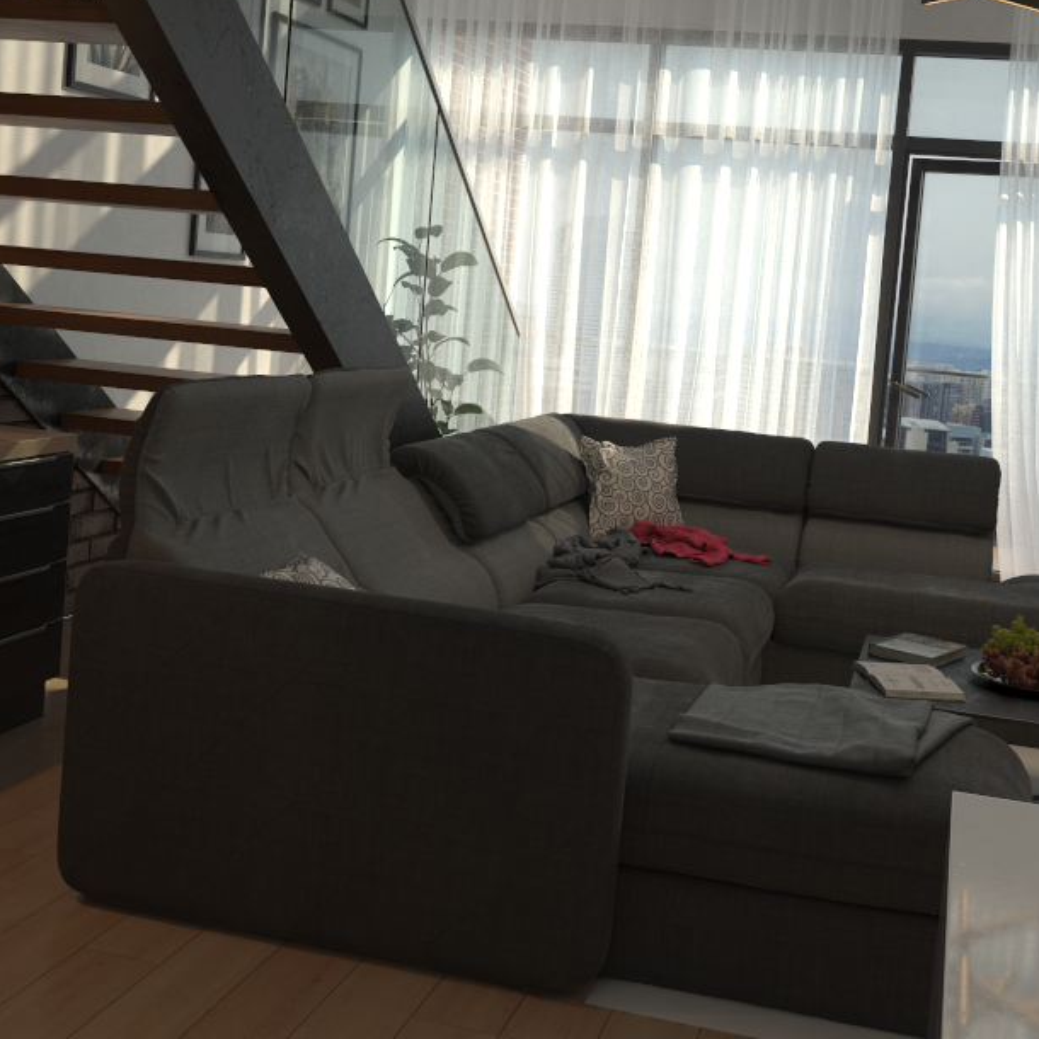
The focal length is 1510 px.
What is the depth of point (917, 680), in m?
3.674
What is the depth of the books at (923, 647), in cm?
399.9
